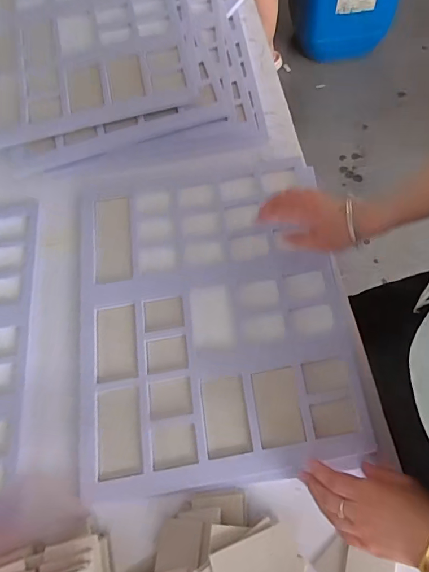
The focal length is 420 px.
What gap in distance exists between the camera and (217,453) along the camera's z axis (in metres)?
0.523

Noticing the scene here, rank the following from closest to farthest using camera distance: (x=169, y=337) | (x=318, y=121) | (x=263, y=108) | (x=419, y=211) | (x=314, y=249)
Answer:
(x=419, y=211) → (x=314, y=249) → (x=169, y=337) → (x=263, y=108) → (x=318, y=121)

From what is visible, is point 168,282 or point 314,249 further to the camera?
point 168,282

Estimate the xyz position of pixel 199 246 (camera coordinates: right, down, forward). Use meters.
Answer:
(-0.020, -0.059, 0.620)

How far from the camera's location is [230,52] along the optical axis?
721 millimetres

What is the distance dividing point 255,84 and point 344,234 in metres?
0.374

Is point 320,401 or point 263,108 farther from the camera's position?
point 263,108

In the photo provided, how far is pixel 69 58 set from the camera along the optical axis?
0.694m

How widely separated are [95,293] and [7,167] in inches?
9.83

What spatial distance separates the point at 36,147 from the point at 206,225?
28.9 cm

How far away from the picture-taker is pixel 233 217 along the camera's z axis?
2.055ft

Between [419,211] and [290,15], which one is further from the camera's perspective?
[290,15]

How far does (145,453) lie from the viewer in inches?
21.06

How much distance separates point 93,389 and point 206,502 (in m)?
0.195

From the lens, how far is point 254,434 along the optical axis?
20.68 inches

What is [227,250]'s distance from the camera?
612 millimetres

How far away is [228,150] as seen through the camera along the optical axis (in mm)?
667

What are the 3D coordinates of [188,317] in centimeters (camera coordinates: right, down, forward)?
(-3.3, 4.0, 58.7)

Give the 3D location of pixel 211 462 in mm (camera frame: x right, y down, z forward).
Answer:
(-1, 206, 520)

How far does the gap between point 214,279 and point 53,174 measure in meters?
0.306

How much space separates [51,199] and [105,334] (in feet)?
0.798

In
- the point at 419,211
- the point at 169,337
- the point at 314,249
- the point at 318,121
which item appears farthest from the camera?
the point at 318,121

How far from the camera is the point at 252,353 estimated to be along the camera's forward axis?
55.7 cm
